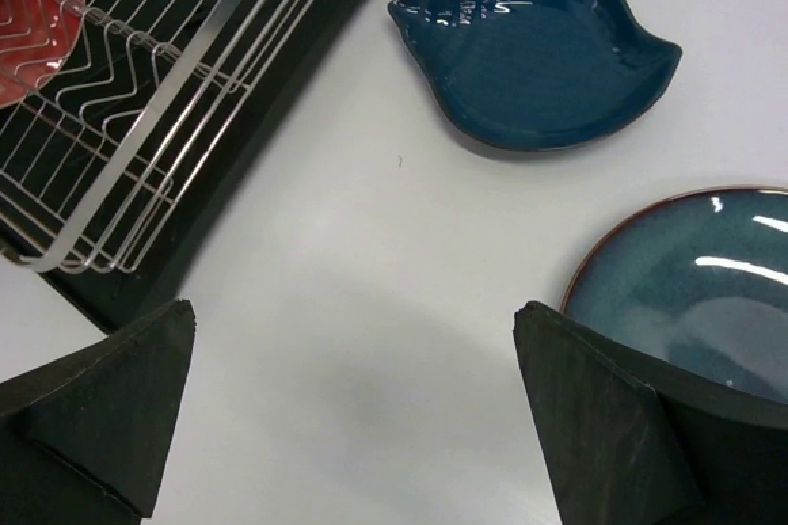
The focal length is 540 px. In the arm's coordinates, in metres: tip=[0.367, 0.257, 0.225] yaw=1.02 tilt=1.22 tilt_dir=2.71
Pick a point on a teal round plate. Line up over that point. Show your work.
Teal round plate: pixel (705, 297)
Going straight down, the gripper lands at: (462, 380)
Error right in the picture ≈ 0.153 m
Error up in the picture ≈ 0.042 m
Picture right, in the arm's axes = (cos(yaw), sin(yaw)) = (cos(1.02), sin(1.02)) = (0.523, 0.852)
Picture up, in the arm's axes = (-sin(yaw), cos(yaw)) = (-0.852, 0.523)
Move = error right × picture right + error up × picture up = 0.153 × (0.523, 0.852) + 0.042 × (-0.852, 0.523) = (0.044, 0.152) m
New position = tip + move = (0.367, 0.257) + (0.044, 0.152) = (0.411, 0.409) m
Length of the move = √(0.044² + 0.152²) = 0.158 m
Lined up to begin with (within 0.02 m)? 0.158 ≥ 0.02, so no
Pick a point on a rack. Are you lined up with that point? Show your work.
Rack: pixel (151, 107)
Going straight down, the gripper lands at: (462, 380)
Error right in the picture ≈ -0.160 m
Error up in the picture ≈ 0.156 m
Picture right, in the arm's axes = (cos(yaw), sin(yaw)) = (cos(1.02), sin(1.02)) = (0.523, 0.852)
Picture up, in the arm's axes = (-sin(yaw), cos(yaw)) = (-0.852, 0.523)
Move = error right × picture right + error up × picture up = -0.160 × (0.523, 0.852) + 0.156 × (-0.852, 0.523) = (-0.217, -0.055) m
New position = tip + move = (0.367, 0.257) + (-0.217, -0.055) = (0.150, 0.202) m
Length of the move = √((-0.217)² + (-0.055)²) = 0.224 m
Lined up (within 0.02 m)? 0.224 ≥ 0.02, so no
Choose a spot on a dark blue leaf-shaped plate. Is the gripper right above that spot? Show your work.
Dark blue leaf-shaped plate: pixel (536, 53)
Going straight down, the gripper lands at: (462, 380)
Error right in the picture ≈ 0.074 m
Error up in the picture ≈ 0.229 m
Picture right, in the arm's axes = (cos(yaw), sin(yaw)) = (cos(1.02), sin(1.02)) = (0.523, 0.852)
Picture up, in the arm's axes = (-sin(yaw), cos(yaw)) = (-0.852, 0.523)
Move = error right × picture right + error up × picture up = 0.074 × (0.523, 0.852) + 0.229 × (-0.852, 0.523) = (-0.156, 0.183) m
New position = tip + move = (0.367, 0.257) + (-0.156, 0.183) = (0.211, 0.440) m
Length of the move = √((-0.156)² + 0.183²) = 0.240 m
Lined up (within 0.02 m)? 0.240 ≥ 0.02, so no
